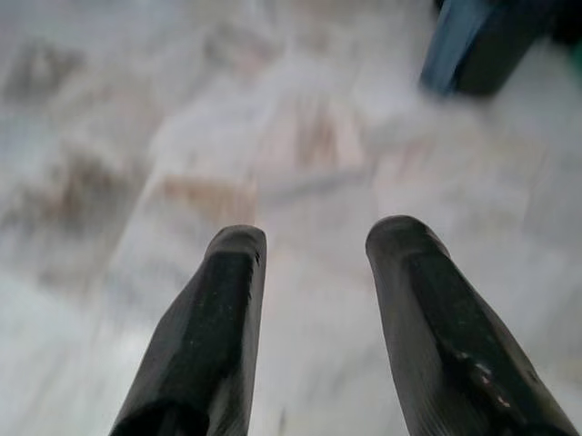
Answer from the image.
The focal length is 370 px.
the brown stain at column 223, row 203 camera range: 36.9 inches
the brown stain at column 223, row 203 length estimate: 10.1 inches
